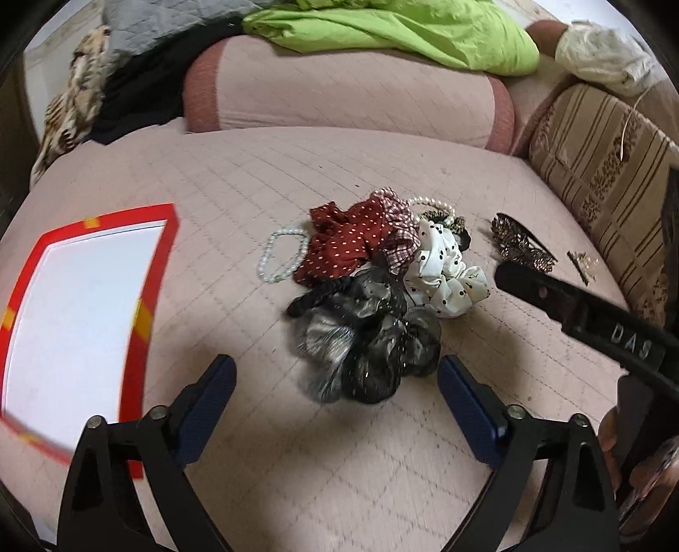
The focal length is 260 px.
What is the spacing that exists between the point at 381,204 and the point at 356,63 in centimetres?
40.2

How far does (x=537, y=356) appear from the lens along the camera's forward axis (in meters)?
0.199

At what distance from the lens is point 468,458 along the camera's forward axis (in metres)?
0.145

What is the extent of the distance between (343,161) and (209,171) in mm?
196

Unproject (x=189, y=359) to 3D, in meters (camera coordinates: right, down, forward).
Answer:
(-0.113, 0.058, 0.171)

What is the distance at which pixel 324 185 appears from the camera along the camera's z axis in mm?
310

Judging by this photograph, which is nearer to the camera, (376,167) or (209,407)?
(209,407)

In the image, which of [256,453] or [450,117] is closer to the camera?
[256,453]

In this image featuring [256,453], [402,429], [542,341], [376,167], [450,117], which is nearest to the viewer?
[256,453]

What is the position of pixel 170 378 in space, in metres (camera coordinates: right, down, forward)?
(-0.127, 0.072, 0.159)

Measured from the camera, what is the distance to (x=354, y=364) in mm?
154

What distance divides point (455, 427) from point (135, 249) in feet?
1.114

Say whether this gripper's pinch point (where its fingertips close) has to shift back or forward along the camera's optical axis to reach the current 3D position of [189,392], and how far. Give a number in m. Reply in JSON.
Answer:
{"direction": "back", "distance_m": 0.053}

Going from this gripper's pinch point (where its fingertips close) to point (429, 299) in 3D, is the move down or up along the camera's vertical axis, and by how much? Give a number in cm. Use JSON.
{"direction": "up", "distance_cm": 2.1}

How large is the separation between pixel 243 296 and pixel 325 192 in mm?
165

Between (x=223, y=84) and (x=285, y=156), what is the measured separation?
0.256 m

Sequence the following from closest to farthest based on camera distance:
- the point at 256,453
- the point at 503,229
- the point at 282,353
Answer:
1. the point at 256,453
2. the point at 282,353
3. the point at 503,229

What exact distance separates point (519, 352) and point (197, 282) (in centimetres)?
31.1

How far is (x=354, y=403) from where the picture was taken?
170 millimetres

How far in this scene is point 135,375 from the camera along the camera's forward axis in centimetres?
13.9

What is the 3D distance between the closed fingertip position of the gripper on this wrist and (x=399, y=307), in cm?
6.3

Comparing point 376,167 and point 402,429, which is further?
point 376,167

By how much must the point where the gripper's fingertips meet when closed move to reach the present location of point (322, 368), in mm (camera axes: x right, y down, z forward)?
(-9, 19, 32)

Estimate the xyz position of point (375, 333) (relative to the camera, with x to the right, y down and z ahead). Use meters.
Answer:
(0.023, 0.030, 0.156)

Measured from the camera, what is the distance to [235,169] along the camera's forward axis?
0.319 metres

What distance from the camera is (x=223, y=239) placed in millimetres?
244

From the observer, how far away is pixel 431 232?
20.3 cm
